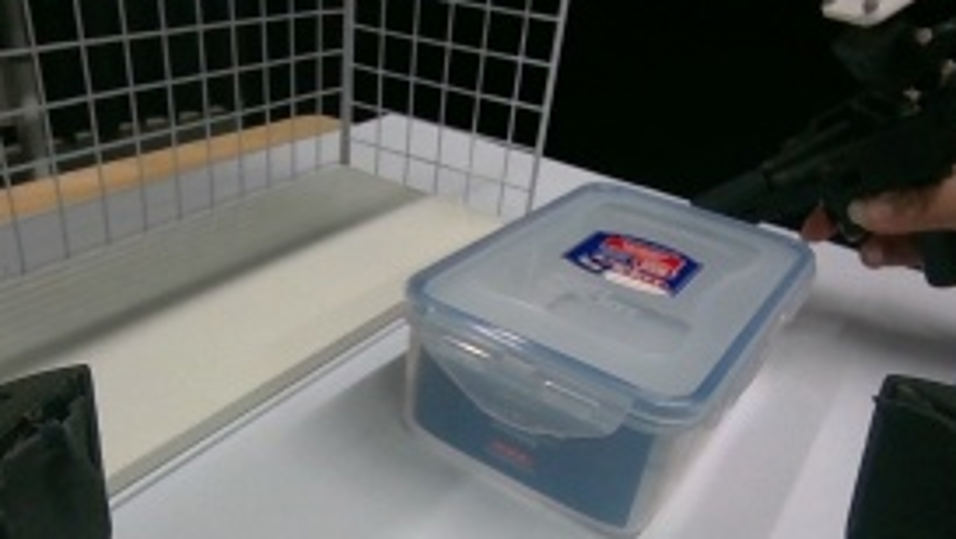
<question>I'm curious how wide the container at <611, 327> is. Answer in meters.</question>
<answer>~0.129 m</answer>
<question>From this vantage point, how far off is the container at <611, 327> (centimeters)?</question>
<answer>~29.6 cm</answer>
